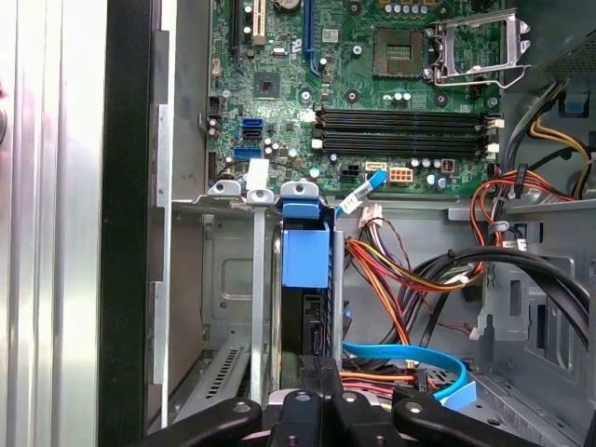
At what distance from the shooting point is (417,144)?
305 millimetres

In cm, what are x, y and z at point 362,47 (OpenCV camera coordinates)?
(5.5, -15.3, 31.0)

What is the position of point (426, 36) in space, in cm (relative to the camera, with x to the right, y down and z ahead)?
(10.8, -16.2, 30.9)

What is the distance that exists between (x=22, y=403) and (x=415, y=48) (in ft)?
1.523

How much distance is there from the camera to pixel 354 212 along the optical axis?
12.58 inches

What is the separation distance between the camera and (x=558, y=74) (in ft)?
0.933

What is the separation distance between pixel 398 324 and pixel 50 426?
12.60 inches

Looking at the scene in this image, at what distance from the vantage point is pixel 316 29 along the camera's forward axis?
0.310m

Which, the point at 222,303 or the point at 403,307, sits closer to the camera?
the point at 403,307

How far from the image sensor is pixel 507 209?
28.8cm

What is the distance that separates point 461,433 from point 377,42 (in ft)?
0.991

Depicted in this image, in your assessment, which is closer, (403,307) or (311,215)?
(311,215)

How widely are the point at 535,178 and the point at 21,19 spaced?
450 mm

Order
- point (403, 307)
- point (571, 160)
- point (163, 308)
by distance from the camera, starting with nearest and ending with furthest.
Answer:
point (163, 308) → point (403, 307) → point (571, 160)

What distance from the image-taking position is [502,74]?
29.5 cm

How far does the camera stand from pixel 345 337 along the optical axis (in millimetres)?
324

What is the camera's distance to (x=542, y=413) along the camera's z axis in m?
0.243

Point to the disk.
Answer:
(306, 260)
